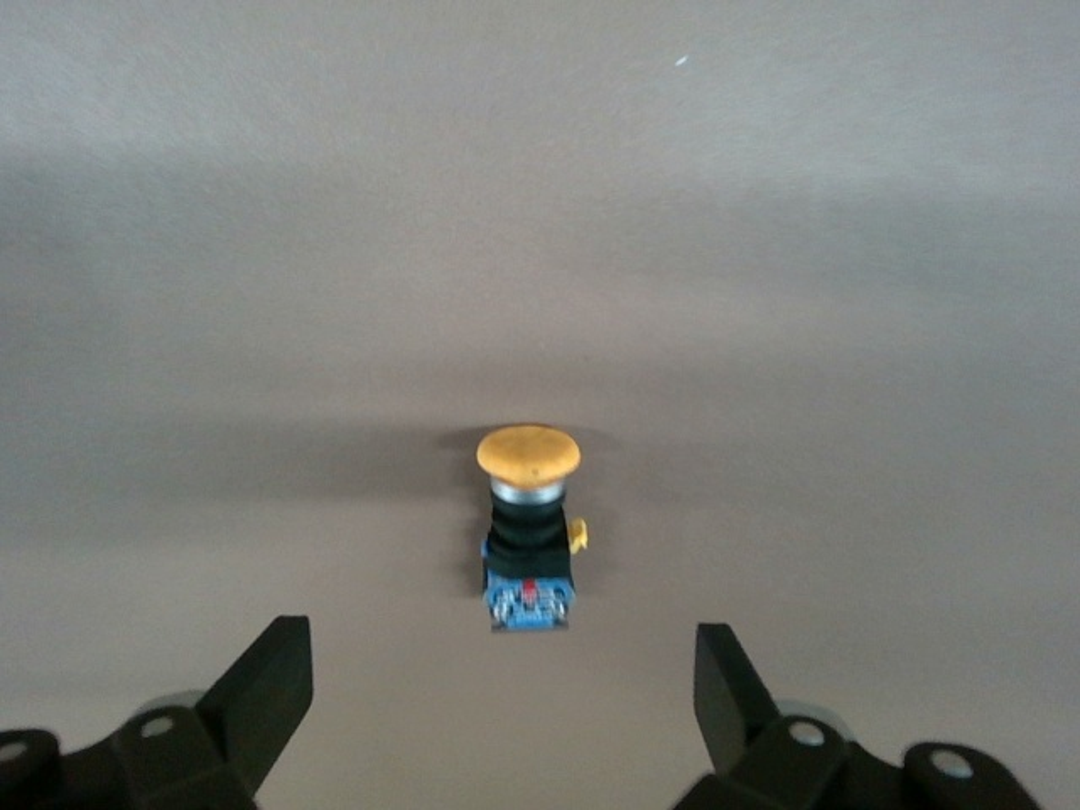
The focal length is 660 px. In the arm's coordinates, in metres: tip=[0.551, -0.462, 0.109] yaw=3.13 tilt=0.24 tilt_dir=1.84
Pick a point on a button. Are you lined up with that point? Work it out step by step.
Button: pixel (530, 527)
Going straight down, the gripper lands at: (501, 508)
Gap right in the image ≈ 0.010 m
Gap up in the image ≈ -0.009 m
Image right, in the arm's axes = (cos(yaw), sin(yaw)) = (cos(3.13), sin(3.13)) = (-1.000, 0.012)
Image up, in the arm's axes = (-sin(yaw), cos(yaw)) = (-0.012, -1.000)
Move = gap right * image right + gap up * image up = 0.010 * (-1.000, 0.012) + (-0.009) * (-0.012, -1.000) = (-0.010, 0.009) m
Target = tip + move = (0.551, -0.462) + (-0.010, 0.009) = (0.541, -0.453) m
Distance to move = sqrt((-0.010)^2 + 0.009^2) = 0.013 m
Lined up (within 0.02 m)? 0.013 < 0.02, so yes
